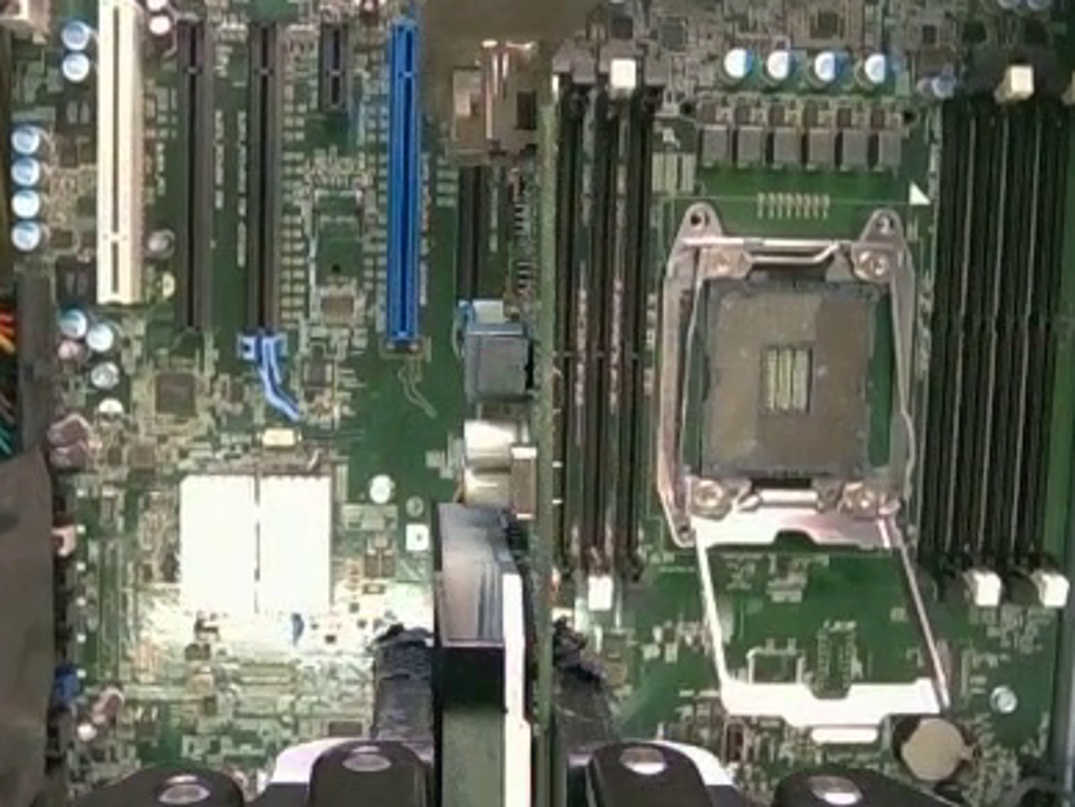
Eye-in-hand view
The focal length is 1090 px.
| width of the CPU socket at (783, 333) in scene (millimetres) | 75 |
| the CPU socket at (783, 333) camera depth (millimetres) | 324 |
